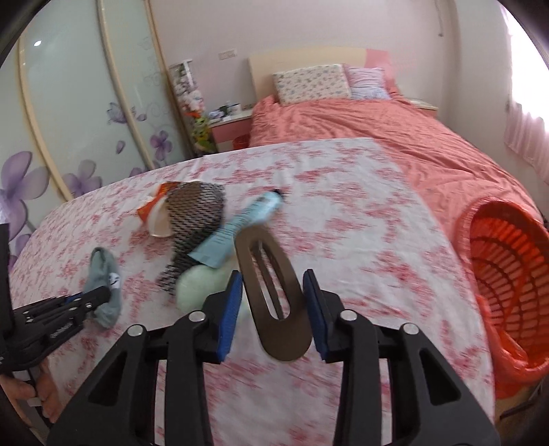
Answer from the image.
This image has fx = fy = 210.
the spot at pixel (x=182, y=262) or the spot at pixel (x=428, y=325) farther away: spot at pixel (x=182, y=262)
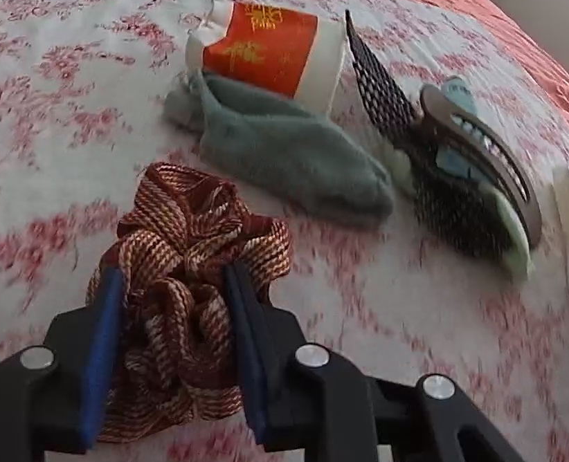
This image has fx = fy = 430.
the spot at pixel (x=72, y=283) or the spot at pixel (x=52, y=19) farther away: spot at pixel (x=52, y=19)
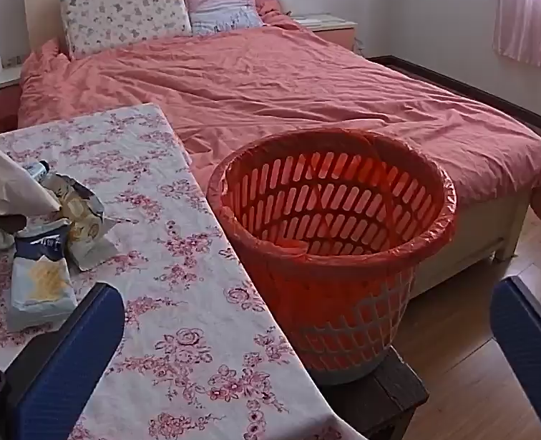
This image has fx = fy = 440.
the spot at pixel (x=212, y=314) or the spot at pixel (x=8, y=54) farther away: spot at pixel (x=8, y=54)
